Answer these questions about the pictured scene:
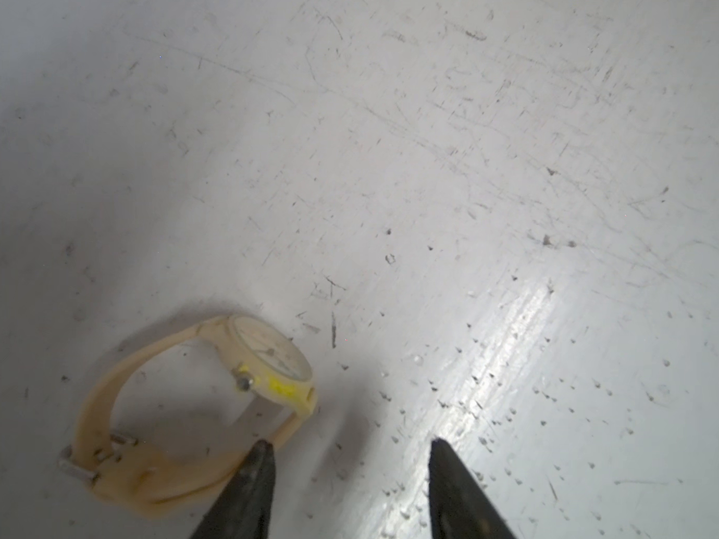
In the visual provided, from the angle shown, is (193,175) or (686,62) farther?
(686,62)

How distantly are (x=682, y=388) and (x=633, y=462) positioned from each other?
0.107ft

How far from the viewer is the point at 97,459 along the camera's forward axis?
105 mm

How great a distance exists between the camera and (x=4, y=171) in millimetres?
118

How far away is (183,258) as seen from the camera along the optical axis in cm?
12.3

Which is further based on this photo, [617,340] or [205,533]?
[617,340]

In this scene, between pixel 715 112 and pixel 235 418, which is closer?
pixel 235 418

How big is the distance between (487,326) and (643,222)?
0.242 ft

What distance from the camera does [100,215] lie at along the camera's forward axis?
0.396ft

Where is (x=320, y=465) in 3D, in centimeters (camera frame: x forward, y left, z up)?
(12.3, 1.4, -6.3)

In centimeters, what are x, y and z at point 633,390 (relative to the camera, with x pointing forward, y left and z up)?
(13.6, -10.2, -4.2)

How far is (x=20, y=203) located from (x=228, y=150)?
0.07m

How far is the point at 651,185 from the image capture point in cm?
14.1

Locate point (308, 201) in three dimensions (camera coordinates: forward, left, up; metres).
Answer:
(0.128, 0.019, 0.024)

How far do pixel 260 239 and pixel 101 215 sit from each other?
0.184ft

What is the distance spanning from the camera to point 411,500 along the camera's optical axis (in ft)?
0.41

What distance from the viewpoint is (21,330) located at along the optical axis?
11.6cm

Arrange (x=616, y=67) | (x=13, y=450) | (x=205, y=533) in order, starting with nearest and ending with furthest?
(x=205, y=533) < (x=13, y=450) < (x=616, y=67)

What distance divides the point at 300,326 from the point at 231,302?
0.03m

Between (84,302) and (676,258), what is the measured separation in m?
0.22

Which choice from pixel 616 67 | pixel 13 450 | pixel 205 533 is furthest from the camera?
pixel 616 67

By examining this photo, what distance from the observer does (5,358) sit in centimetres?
11.5

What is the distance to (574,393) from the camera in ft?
0.44
